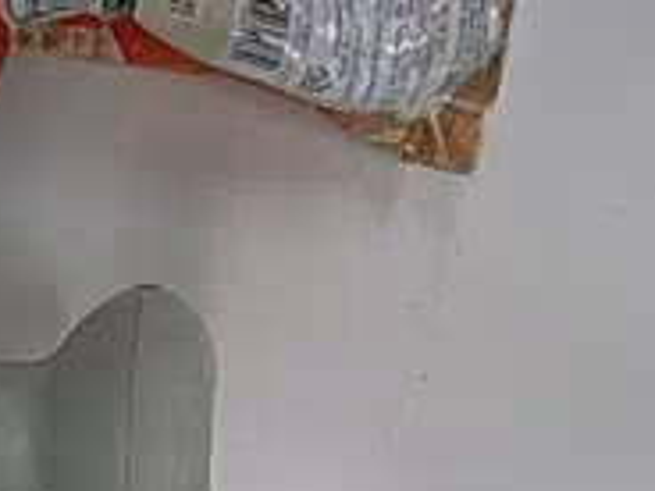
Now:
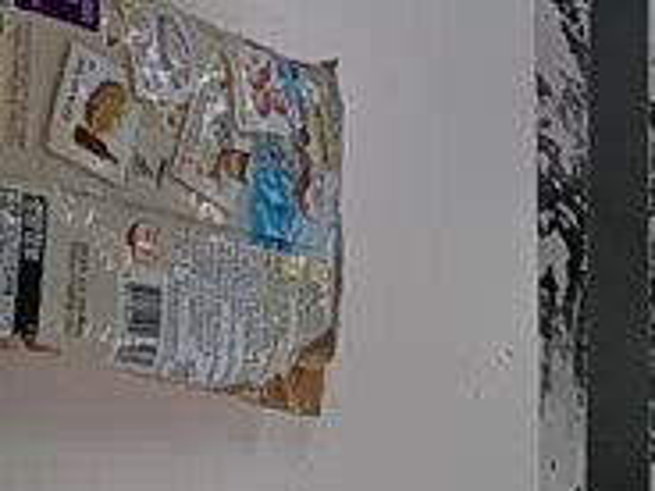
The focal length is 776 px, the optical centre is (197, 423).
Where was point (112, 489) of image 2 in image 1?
[222, 247]
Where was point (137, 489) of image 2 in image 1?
[251, 250]
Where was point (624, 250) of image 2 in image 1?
out of view
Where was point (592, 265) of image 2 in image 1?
out of view
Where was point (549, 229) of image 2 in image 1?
out of view
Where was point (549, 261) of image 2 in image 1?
out of view
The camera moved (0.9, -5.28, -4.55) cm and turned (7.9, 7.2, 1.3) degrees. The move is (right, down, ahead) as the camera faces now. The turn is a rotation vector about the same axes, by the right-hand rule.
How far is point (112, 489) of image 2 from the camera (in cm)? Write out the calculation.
Same point in image 1: (222, 247)
Lens distortion: small
Without the rotation = (222, 247) rotated by (-7.9, -7.2, -1.3) degrees = (122, 357)
Shift in y = 357 - 489 = -132 px
Pixels from centre = 357 - 423 = -66 px
Depth = (focal length × move down - pixels from centre × move ahead) / shift = (776 × (-5.28) - (-66) × (-4.55)) / (-132) = (-4097.28 - 300.3) / (-132) = -4397.58 / (-132) = 33.3 cm
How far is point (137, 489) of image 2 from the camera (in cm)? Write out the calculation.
Same point in image 1: (251, 250)
Lens distortion: small
Without the rotation = (251, 250) rotated by (-7.9, -7.2, -1.3) degrees = (150, 360)
Shift in y = 360 - 489 = -129 px
Pixels from centre = 360 - 423 = -63 px
Depth = (focal length × move down - pixels from centre × move ahead) / shift = (776 × (-5.28) - (-63) × (-4.55)) / (-129) = (-4097.28 - 286.65) / (-129) = -4383.93 / (-129) = 34.0 cm
